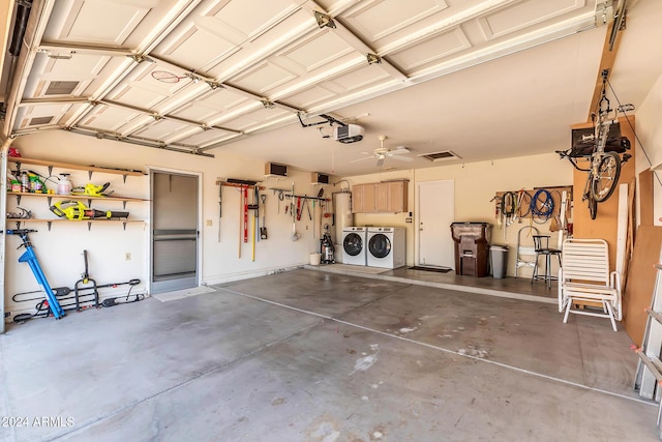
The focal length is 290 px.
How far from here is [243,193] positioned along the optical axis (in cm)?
623

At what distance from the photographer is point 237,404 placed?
6.52 ft

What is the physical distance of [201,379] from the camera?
231 centimetres

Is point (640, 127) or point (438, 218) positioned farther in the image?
point (438, 218)

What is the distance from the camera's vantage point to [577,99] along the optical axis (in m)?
3.17

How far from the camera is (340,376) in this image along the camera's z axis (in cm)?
234

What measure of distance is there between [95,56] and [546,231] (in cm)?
717

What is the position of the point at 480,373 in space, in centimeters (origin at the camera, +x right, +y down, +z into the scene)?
(122, 124, 236)

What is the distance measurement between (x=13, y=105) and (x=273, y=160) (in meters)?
4.20

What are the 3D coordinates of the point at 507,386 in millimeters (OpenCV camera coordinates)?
(1325, 1243, 2170)

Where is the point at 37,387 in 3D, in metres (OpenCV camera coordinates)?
(-2.24, 1.27, 2.21)

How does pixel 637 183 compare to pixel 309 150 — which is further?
pixel 309 150

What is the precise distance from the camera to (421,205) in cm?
733

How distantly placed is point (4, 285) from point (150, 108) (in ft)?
9.41

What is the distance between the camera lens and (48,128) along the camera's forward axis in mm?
3664

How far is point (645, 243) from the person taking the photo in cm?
297

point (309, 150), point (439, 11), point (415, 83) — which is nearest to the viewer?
point (439, 11)

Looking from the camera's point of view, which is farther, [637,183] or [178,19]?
[637,183]

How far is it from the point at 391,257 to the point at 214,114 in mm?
4992

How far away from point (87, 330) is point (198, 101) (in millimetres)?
2933

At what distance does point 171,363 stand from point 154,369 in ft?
0.43

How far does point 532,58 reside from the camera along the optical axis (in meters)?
2.39

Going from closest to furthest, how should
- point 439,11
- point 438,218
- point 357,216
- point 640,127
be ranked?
point 439,11 < point 640,127 < point 438,218 < point 357,216
